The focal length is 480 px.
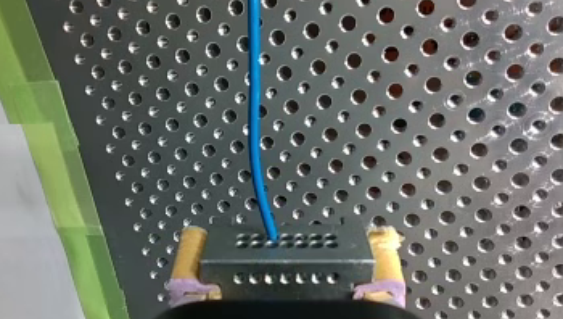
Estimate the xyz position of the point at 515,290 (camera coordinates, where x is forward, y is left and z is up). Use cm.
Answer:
(29.5, -14.3, -8.0)

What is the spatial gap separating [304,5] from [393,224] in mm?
140

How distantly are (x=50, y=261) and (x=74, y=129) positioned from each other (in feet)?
0.401

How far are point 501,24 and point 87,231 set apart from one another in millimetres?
303

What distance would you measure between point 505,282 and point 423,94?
12.9cm

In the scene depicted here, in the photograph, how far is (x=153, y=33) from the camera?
0.957 feet

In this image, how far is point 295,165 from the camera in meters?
0.300

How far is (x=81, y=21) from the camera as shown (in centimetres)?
30.1

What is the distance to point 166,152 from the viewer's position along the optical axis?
31.9cm

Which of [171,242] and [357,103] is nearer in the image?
[357,103]

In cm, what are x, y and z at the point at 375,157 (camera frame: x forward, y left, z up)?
(28.6, -5.6, 0.1)

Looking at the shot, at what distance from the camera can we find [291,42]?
27.4 centimetres

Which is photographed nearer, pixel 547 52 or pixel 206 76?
pixel 547 52

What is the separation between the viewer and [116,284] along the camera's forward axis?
1.219 feet

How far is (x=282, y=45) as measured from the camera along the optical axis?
0.276 m

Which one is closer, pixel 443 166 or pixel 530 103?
pixel 530 103

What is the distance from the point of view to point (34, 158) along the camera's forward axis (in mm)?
348

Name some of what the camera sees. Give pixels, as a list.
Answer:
- grey connector block [287, 261]
- cable [253, 91]
